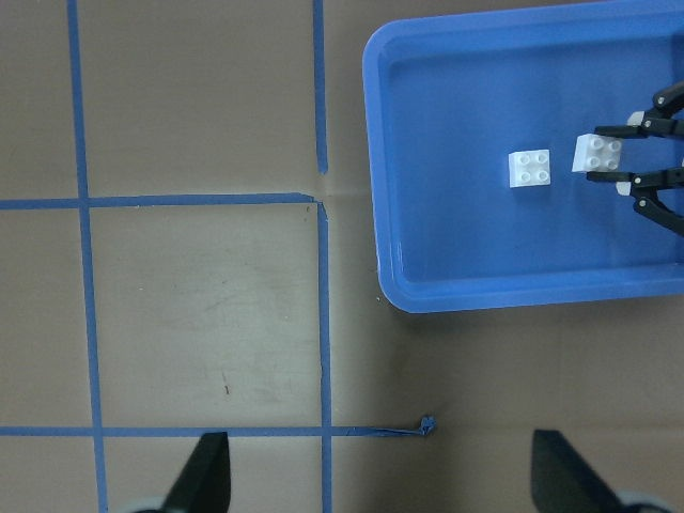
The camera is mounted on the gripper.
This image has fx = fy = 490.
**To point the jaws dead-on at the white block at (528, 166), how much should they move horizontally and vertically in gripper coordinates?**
Right by 15.7 centimetres, up by 11.1 centimetres.

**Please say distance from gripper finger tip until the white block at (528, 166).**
Roughly 36.3 centimetres.

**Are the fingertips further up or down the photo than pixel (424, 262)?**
Down.

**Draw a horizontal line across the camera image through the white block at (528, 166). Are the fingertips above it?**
No.

